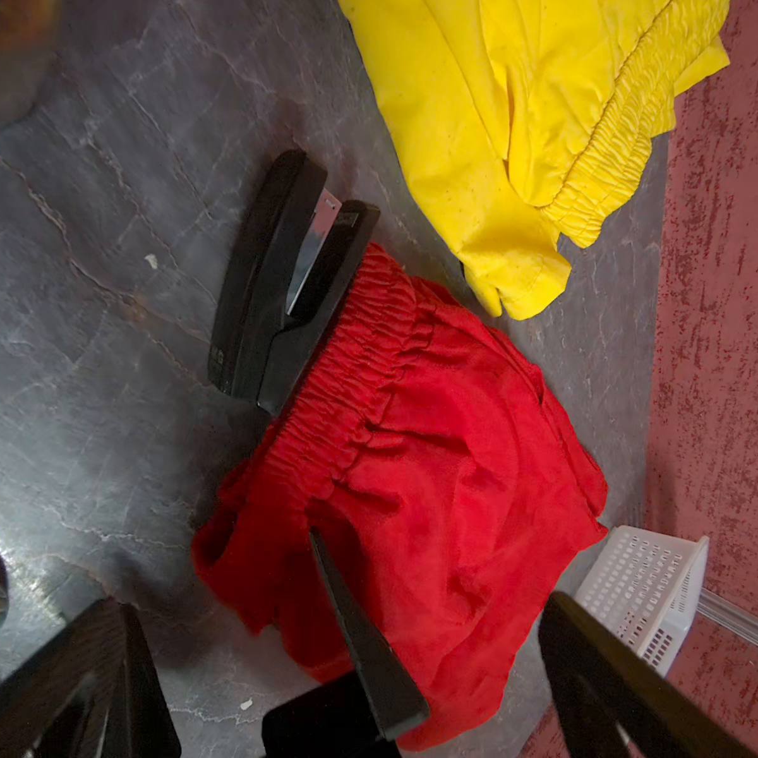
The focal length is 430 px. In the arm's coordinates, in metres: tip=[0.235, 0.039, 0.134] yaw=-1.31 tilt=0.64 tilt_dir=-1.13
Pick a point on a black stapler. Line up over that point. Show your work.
Black stapler: pixel (286, 289)
Going straight down, the gripper lands at: (155, 412)
Gap right in the picture ≈ 0.052 m
Gap up in the picture ≈ 0.050 m
Picture right, in the arm's axes = (cos(yaw), sin(yaw)) = (cos(-1.31), sin(-1.31)) = (0.258, -0.966)
Picture up, in the arm's axes = (-sin(yaw), cos(yaw)) = (0.966, 0.258)
Move = gap right × picture right + gap up × picture up = 0.052 × (0.258, -0.966) + 0.050 × (0.966, 0.258) = (0.062, -0.037) m
New position = tip + move = (0.235, 0.039) + (0.062, -0.037) = (0.297, 0.002) m
Length of the move = √(0.062² + (-0.037)²) = 0.072 m
Lined up before the move (within 0.02 m)? 0.072 ≥ 0.02, so no
